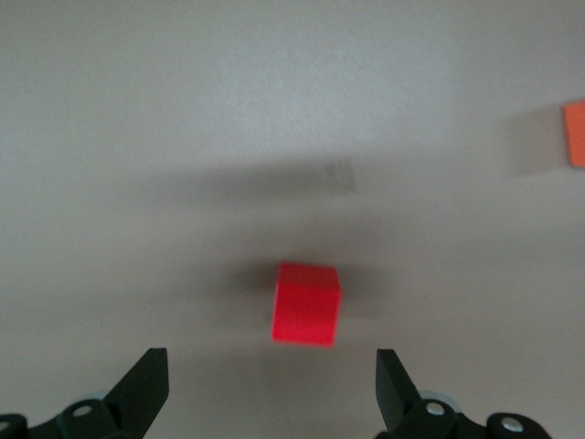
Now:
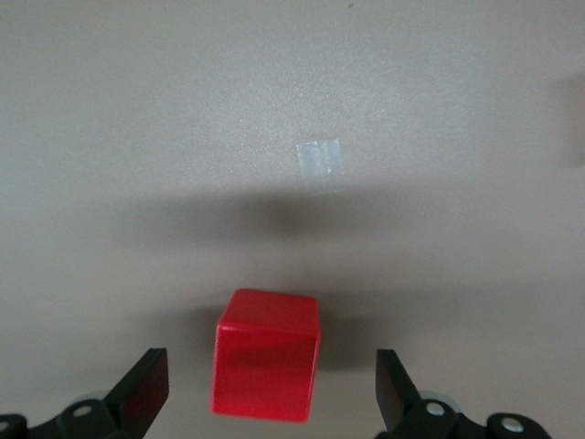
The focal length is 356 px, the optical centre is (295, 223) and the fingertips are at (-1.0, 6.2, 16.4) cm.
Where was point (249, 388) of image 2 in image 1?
[296, 322]
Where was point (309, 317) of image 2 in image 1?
[332, 278]
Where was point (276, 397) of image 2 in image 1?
[313, 328]
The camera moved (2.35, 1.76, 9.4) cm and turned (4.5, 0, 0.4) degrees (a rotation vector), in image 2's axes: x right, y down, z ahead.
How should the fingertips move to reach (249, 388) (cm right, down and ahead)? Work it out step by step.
In image 1: (296, 322)
Lens distortion: small
Corrected for the turn = (296, 322) rotated by (-4.5, 0, -0.4) degrees = (297, 353)
Disparity in x = 297 - 249 = 48 px
Pixels from centre = 297 - 295 = 2 px
Depth = (focal length * move right - pixels from centre * move ahead) / disparity = (356 * 2.35 - 2 * 9.4) / 48 = (836.6 - 18.8) / 48 = 817.8 / 48 = 17.0 cm
Right of the camera = (x - centre x) * depth / focal length = (249 - 295) * 17.0 / 356 = -2.2 cm
Down from the camera = (y - centre y) * depth / focal length = (388 - 223) * 17.0 / 356 = 7.9 cm
Offset = (right, down, depth) - fingertips = (-2.2, 7.9, 17.0) - (-1.0, 6.2, 16.4) = (-1.2, 1.7, 0.6) cm
Is that point where the fingertips would close? maybe
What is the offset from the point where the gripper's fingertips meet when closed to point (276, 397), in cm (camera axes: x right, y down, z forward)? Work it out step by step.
In image 1: (313, 328)
Lens distortion: small
Corrected for the turn = (313, 328) rotated by (-4.5, 0, -0.4) degrees = (314, 359)
Disparity in x = 314 - 276 = 38 px
Pixels from centre = 314 - 295 = 19 px
Depth = (focal length * move right - pixels from centre * move ahead) / disparity = (356 * 2.35 - 19 * 9.4) / 38 = (836.6 - 178.6) / 38 = 658 / 38 = 17.3 cm
Right of the camera = (x - centre x) * depth / focal length = (276 - 295) * 17.3 / 356 = -0.9 cm
Down from the camera = (y - centre y) * depth / focal length = (397 - 223) * 17.3 / 356 = 8.5 cm
Offset = (right, down, depth) - fingertips = (-0.9, 8.5, 17.3) - (-1.0, 6.2, 16.4) = (0.1, 2.3, 0.9) cm
Is that point where the fingertips would close? no
